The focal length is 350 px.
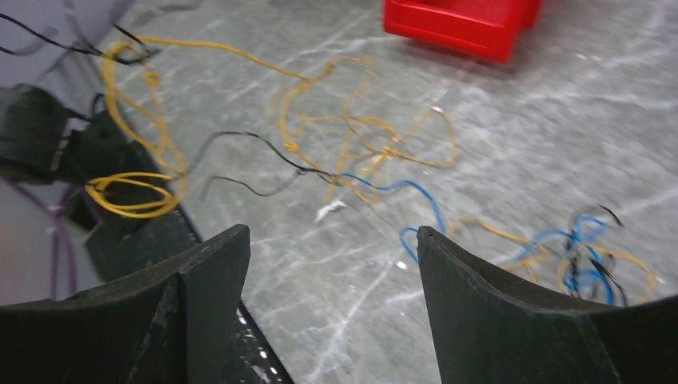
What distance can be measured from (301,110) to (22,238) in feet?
1.45

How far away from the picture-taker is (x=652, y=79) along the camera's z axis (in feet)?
0.86

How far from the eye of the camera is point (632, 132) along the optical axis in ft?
0.84

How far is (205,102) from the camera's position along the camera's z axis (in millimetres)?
427

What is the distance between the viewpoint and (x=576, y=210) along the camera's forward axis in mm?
254

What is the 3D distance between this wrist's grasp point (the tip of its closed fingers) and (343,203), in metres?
0.17

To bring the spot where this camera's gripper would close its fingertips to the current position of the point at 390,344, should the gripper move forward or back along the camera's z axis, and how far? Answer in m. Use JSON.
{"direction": "forward", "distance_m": 0.124}

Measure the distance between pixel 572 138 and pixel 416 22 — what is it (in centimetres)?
16.3

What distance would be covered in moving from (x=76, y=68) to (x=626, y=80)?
0.72 metres

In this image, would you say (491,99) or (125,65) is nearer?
(491,99)

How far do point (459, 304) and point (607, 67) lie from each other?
0.28 m

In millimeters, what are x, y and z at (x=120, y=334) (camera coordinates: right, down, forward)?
(-42, 27, 64)

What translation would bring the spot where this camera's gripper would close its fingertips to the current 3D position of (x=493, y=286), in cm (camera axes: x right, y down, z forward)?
(4.0, 0.4, -6.8)

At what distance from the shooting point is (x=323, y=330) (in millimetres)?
295

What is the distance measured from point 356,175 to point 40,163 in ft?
1.00

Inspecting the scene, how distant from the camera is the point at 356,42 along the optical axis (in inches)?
14.56

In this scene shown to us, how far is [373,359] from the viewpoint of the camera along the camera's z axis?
27.4cm

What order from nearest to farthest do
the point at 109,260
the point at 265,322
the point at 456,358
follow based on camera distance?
the point at 456,358 → the point at 265,322 → the point at 109,260

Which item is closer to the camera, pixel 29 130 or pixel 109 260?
pixel 29 130

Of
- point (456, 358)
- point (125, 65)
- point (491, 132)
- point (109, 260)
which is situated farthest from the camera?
point (125, 65)

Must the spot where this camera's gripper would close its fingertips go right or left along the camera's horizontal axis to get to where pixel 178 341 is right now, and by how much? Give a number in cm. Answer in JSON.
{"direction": "left", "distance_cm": 3.6}

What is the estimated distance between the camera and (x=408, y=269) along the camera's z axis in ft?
0.93

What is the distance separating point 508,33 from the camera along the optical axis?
0.865ft

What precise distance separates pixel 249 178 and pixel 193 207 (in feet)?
0.25

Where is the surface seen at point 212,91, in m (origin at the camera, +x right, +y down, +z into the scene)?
(-0.165, -0.122, 0.428)

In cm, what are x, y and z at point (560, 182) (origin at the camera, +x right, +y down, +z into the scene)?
(16.4, -0.6, 26.3)

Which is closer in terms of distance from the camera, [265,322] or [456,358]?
[456,358]
